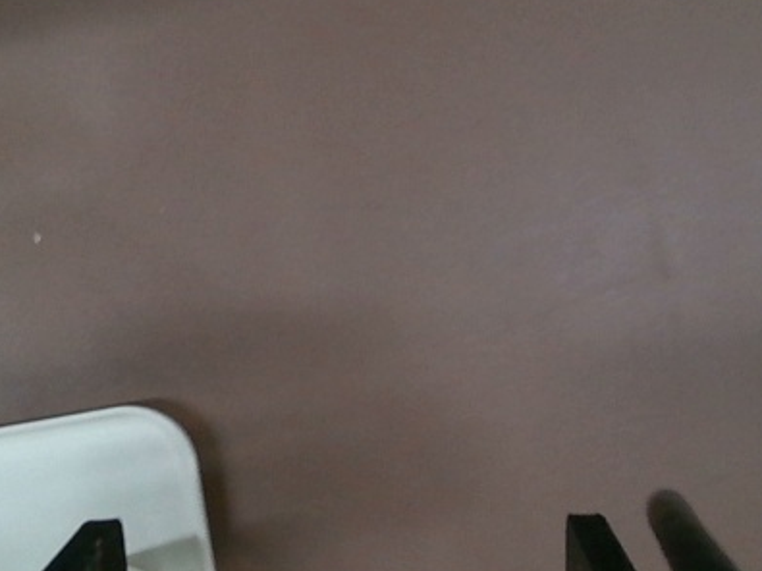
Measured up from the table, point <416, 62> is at 0 mm.
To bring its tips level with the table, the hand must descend 198 mm.
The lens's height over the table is 365 mm.
